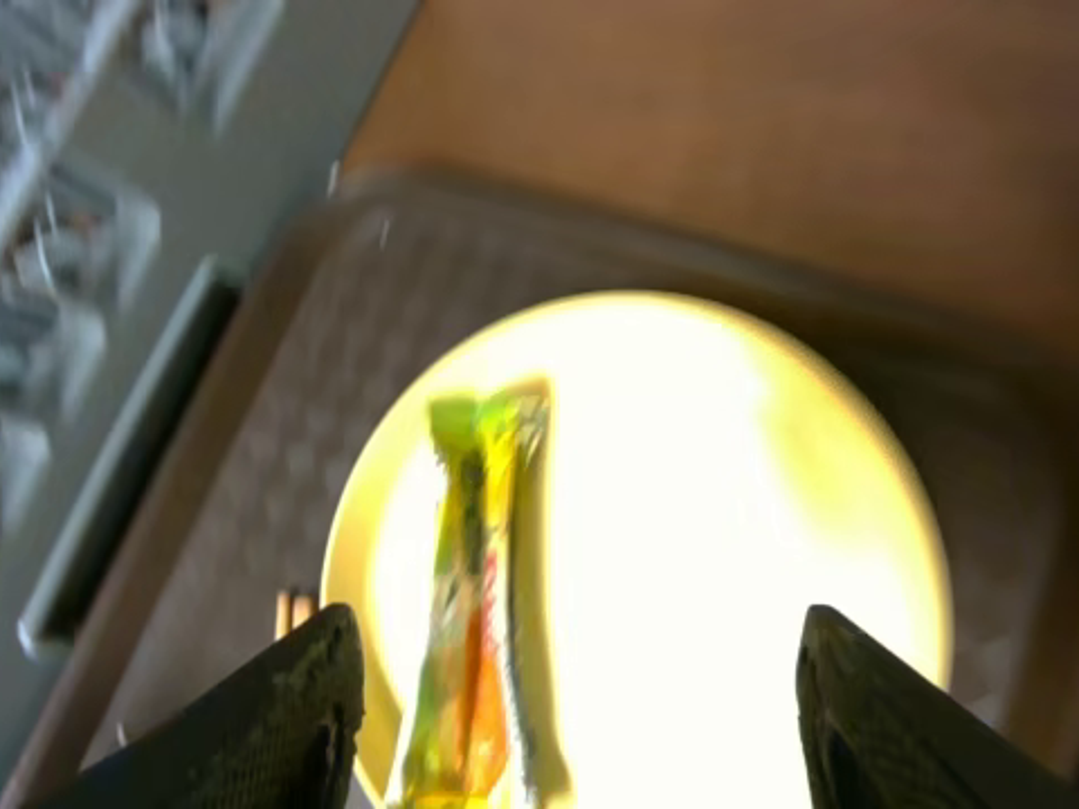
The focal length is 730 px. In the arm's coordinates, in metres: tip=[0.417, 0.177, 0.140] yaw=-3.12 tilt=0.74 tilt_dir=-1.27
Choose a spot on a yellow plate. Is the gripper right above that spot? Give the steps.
Yellow plate: pixel (729, 508)
Spot straight below the gripper: (680, 634)
Gap right in the image ≈ 0.017 m
Gap up in the image ≈ 0.038 m
Image right, in the arm's axes = (cos(yaw), sin(yaw)) = (cos(-3.12), sin(-3.12)) = (-1.000, -0.022)
Image up, in the arm's axes = (-sin(yaw), cos(yaw)) = (0.022, -1.000)
Move = gap right · image right + gap up · image up = 0.017 · (-1.000, -0.022) + 0.038 · (0.022, -1.000) = (-0.016, -0.038) m
New position = tip + move = (0.417, 0.177) + (-0.016, -0.038) = (0.401, 0.139) m
Length of the move = √((-0.016)² + (-0.038)²) = 0.041 m
Lined up (within 0.02 m)? 0.041 ≥ 0.02, so no
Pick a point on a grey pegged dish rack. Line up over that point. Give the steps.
Grey pegged dish rack: pixel (100, 135)
Spot straight below the gripper: (680, 634)
Gap right in the image ≈ -0.158 m
Gap up in the image ≈ 0.141 m
Image right, in the arm's axes = (cos(yaw), sin(yaw)) = (cos(-3.12), sin(-3.12)) = (-1.000, -0.022)
Image up, in the arm's axes = (-sin(yaw), cos(yaw)) = (0.022, -1.000)
Move = gap right · image right + gap up · image up = -0.158 · (-1.000, -0.022) + 0.141 · (0.022, -1.000) = (0.161, -0.138) m
New position = tip + move = (0.417, 0.177) + (0.161, -0.138) = (0.578, 0.039) m
Length of the move = √(0.161² + (-0.138)²) = 0.212 m
Lined up before the move (within 0.02 m)? 0.212 ≥ 0.02, so no
